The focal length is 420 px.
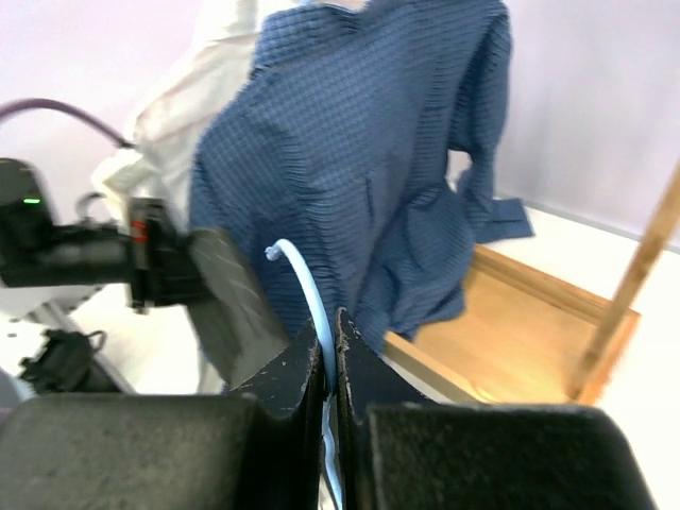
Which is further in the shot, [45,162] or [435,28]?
[45,162]

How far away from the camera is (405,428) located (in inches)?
1.28

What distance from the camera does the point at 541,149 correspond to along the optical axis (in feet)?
2.46

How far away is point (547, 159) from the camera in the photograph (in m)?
0.76

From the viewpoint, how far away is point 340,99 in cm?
41.8

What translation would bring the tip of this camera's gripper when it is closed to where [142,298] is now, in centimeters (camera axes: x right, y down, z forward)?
(-18.5, 1.8, 24.7)

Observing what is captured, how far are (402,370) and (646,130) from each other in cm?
51.6

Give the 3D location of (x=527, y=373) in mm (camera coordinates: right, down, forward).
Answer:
(262, 160, 577)

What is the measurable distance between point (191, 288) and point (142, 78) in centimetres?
60.5

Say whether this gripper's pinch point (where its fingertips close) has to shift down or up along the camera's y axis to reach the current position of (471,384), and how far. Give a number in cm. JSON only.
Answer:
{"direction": "down", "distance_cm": 14.2}

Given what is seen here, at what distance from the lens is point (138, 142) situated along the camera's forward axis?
436mm

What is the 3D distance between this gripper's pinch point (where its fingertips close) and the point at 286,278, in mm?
392

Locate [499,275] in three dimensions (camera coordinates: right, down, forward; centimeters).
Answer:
(26.4, 2.8, 68.5)

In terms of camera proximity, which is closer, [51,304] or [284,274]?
[284,274]

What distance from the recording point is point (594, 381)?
1.662 ft

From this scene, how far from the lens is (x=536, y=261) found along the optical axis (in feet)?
2.34

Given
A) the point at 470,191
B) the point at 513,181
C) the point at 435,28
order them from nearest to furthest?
the point at 435,28 < the point at 470,191 < the point at 513,181

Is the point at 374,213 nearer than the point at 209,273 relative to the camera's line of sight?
No

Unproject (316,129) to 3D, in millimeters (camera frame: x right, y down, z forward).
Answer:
(-24, -130, 419)

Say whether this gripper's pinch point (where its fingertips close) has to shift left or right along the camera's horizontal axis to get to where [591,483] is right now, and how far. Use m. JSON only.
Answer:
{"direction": "right", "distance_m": 0.022}

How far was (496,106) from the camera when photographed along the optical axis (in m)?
0.57

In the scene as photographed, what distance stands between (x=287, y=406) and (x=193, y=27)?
0.98 m

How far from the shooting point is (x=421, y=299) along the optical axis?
0.64 m

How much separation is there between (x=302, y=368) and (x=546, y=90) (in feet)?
2.45

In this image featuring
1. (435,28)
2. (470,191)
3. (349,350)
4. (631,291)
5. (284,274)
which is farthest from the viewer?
(470,191)

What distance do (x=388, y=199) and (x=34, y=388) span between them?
0.55m

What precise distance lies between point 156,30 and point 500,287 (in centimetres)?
80.6
